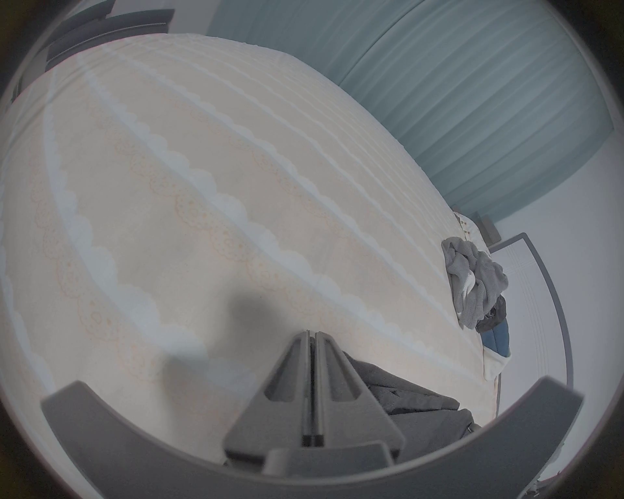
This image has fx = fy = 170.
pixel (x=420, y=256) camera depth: 0.24 metres
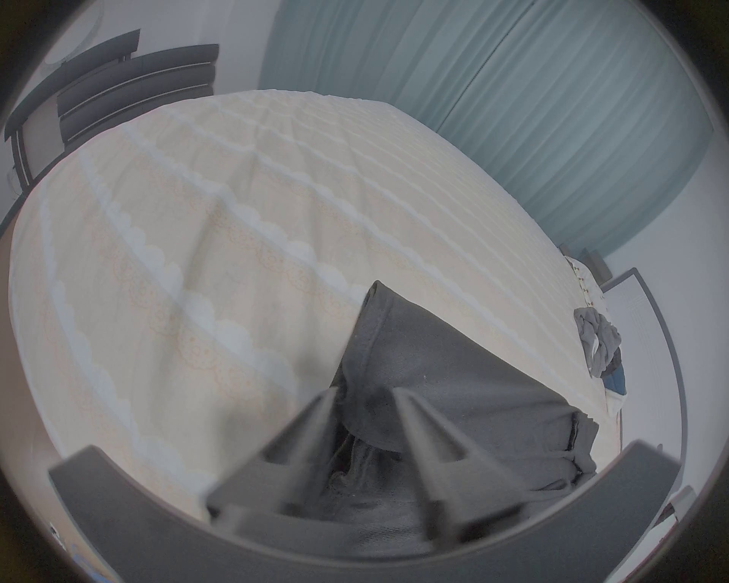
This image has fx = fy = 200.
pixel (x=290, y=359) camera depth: 0.11 metres
